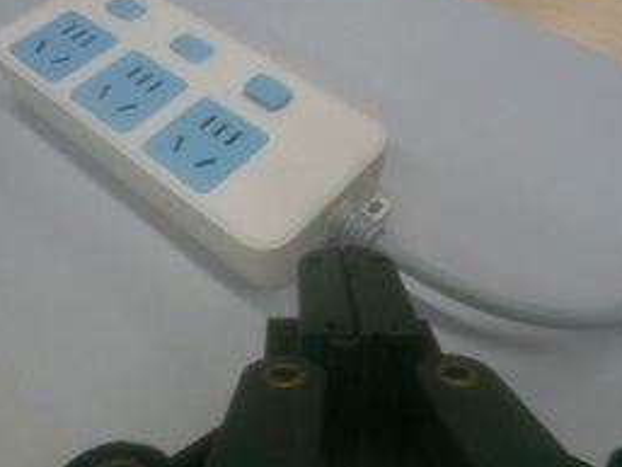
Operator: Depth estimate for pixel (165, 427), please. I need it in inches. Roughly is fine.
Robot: 6
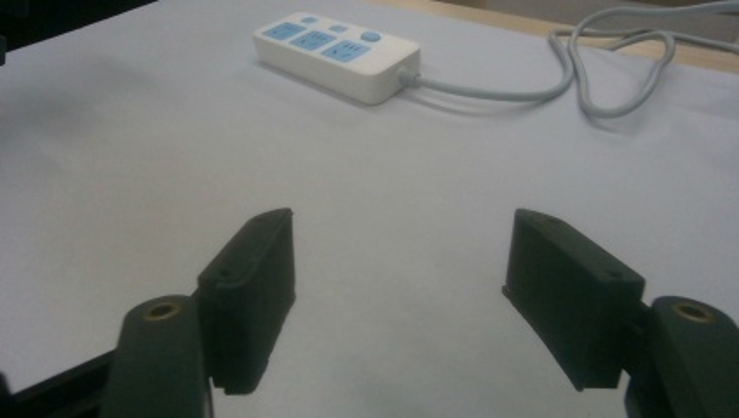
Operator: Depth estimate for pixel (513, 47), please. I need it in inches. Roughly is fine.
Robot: 15
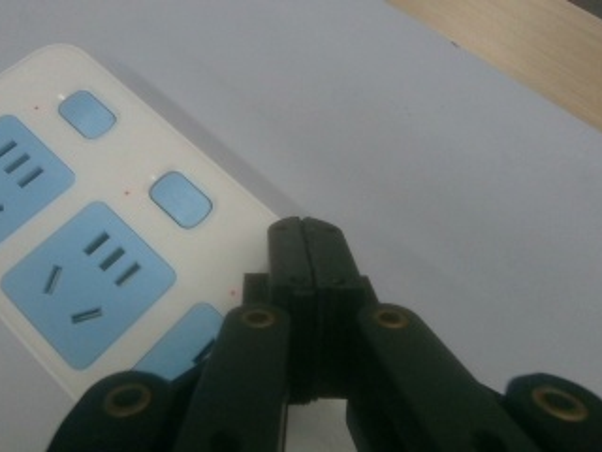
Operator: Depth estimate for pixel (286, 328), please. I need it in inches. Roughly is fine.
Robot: 3
